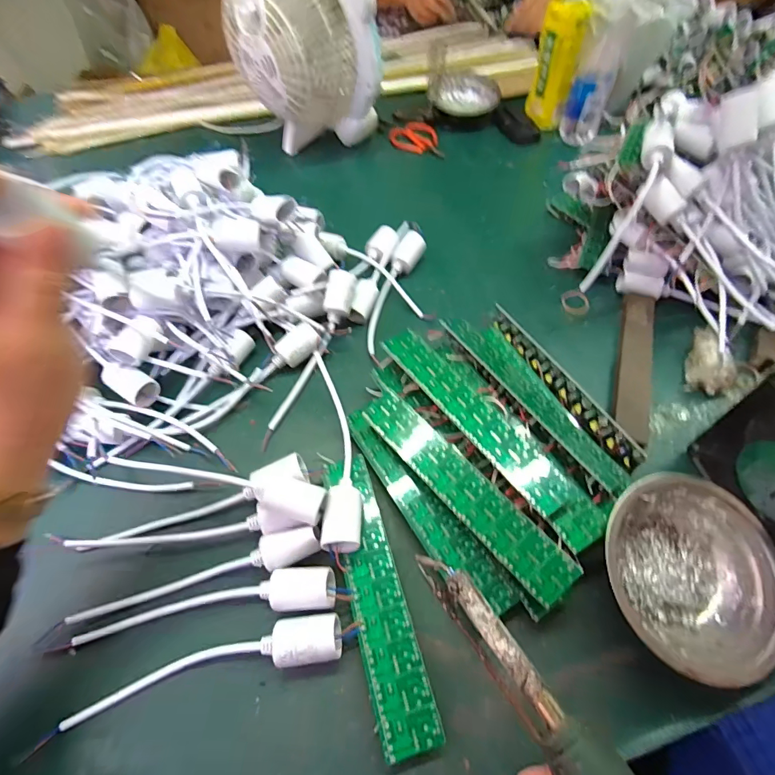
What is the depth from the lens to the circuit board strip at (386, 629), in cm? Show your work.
Edges: (353, 460), (436, 750)
Physical size across the line of sight: about 22.3 cm
Size in the image = sqrt((436 - 353)^2 + (750 - 460)^2) = 302 px
Focal length: about 430 px
Depth = focal length * physical size / size in the image = 430 * 22.3 / 302 = 31.8 cm
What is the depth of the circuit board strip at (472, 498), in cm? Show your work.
Edges: (372, 400), (565, 594)
Physical size across the line of sight: about 21.5 cm
Size in the image = sqrt((565 - 372)^2 + (594 - 400)^2) = 274 px
Depth = focal length * physical size / size in the image = 430 * 21.5 / 274 = 33.7 cm
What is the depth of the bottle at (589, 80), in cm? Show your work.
Edges: (612, 28), (571, 145)
Physical size across the line of sight: about 19.7 cm
Size in the image = sqrt((612 - 571)^2 + (145 - 28)^2) = 124 px
Depth = focal length * physical size / size in the image = 430 * 19.7 / 124 = 68.3 cm
